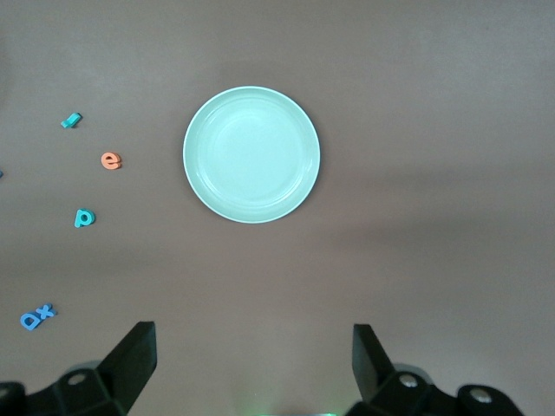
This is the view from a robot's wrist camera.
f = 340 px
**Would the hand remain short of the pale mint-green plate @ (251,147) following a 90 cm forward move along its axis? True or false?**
false

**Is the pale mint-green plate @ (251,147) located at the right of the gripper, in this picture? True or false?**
false

